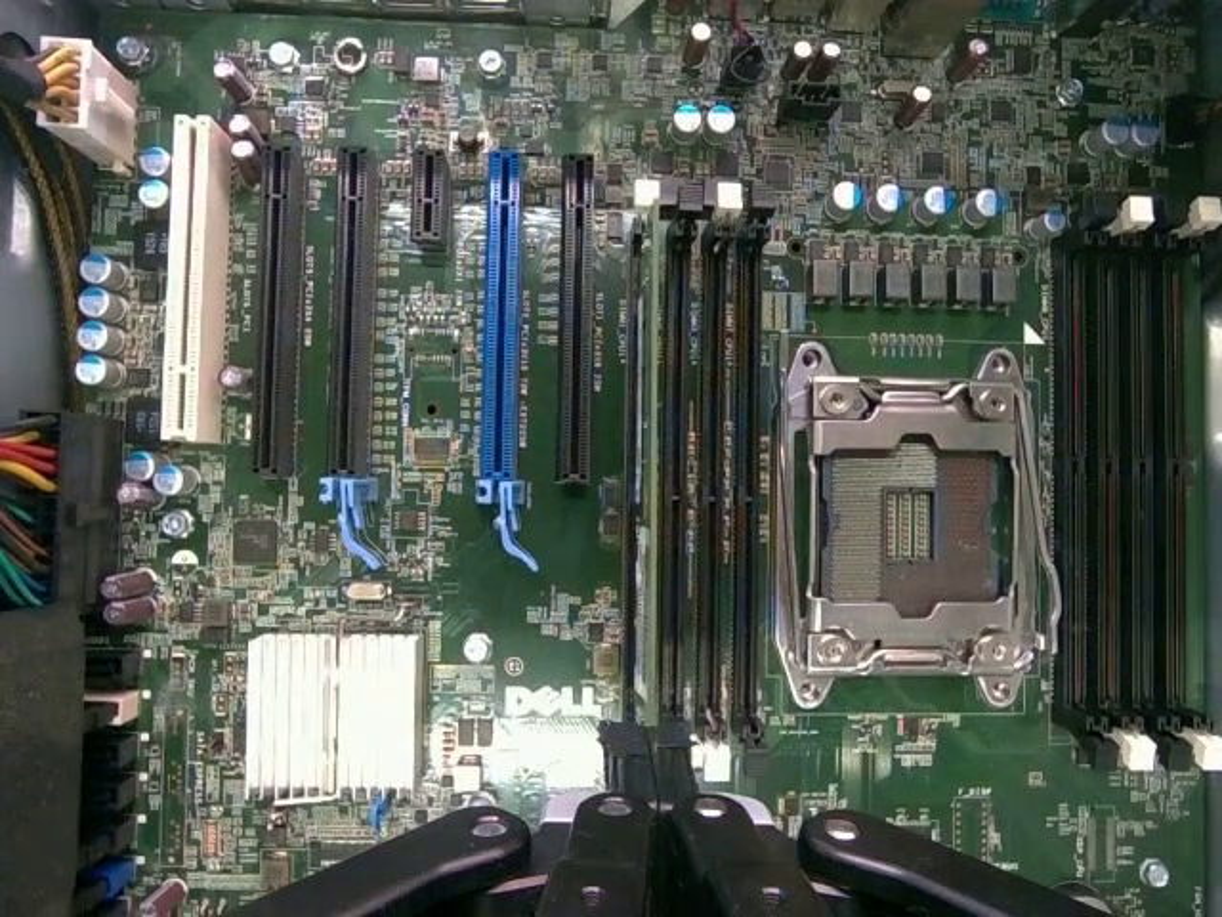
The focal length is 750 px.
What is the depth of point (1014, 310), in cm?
22.1
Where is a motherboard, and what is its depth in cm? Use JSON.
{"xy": [707, 371], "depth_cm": 21.4}
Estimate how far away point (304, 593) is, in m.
0.21
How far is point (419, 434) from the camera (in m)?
0.21
